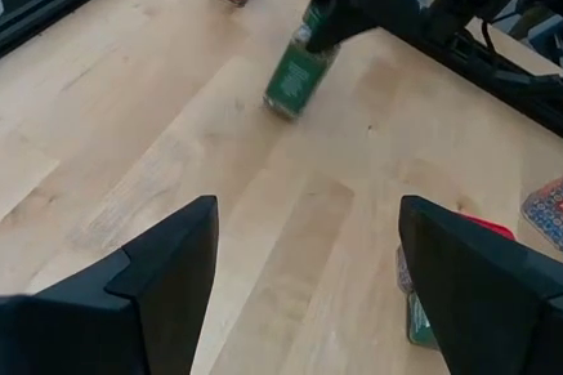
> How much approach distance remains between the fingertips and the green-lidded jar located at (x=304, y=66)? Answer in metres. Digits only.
0.292
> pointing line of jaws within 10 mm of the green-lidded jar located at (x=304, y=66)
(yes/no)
no
